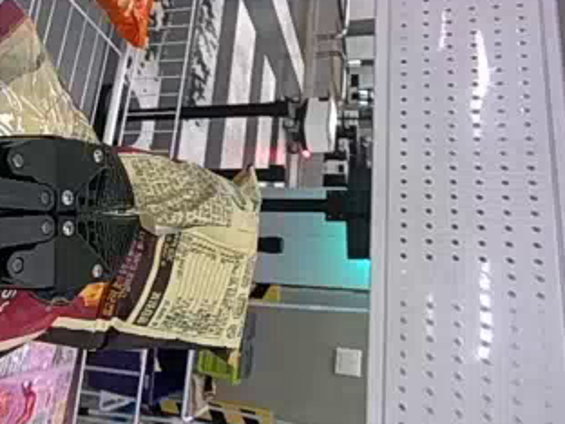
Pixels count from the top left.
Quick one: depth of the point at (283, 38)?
Approximately 506.8 centimeters.

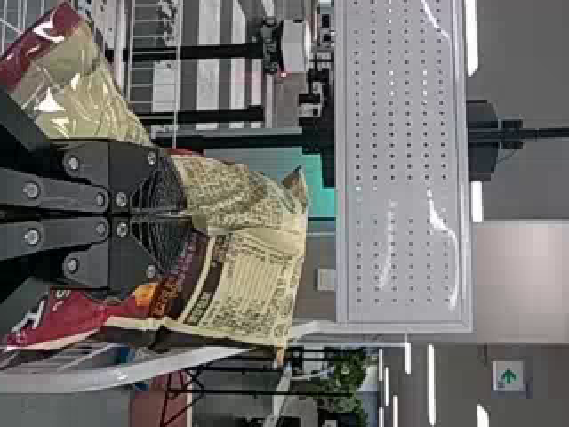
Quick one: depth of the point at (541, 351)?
Approximately 256.8 centimeters.

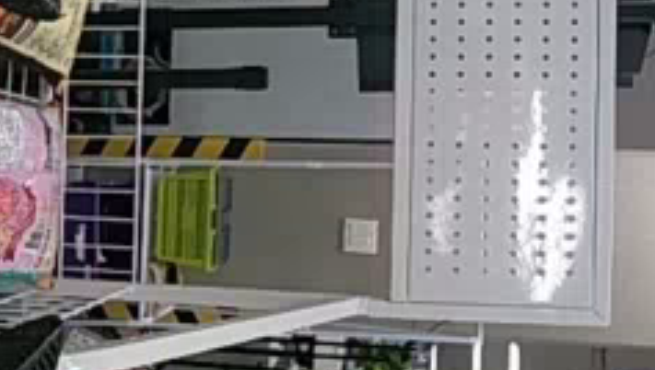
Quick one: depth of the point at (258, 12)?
Approximately 151.5 centimeters.

